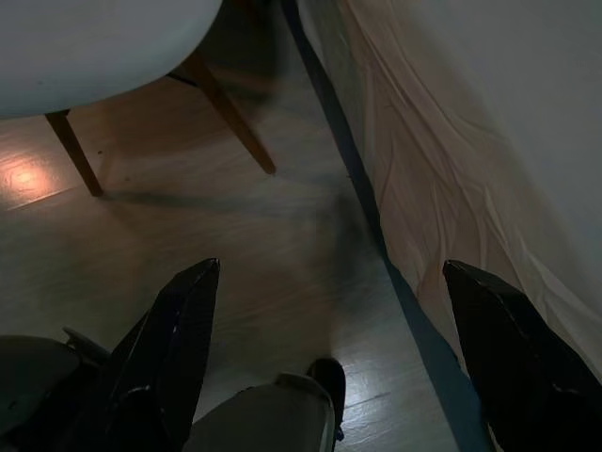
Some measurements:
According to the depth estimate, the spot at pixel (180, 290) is 83 mm from the camera.
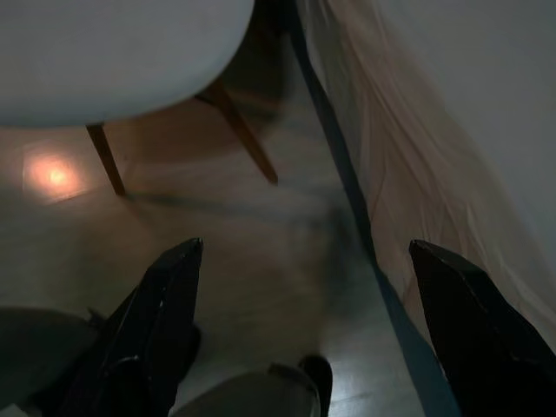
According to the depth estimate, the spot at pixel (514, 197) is 238 mm from the camera.
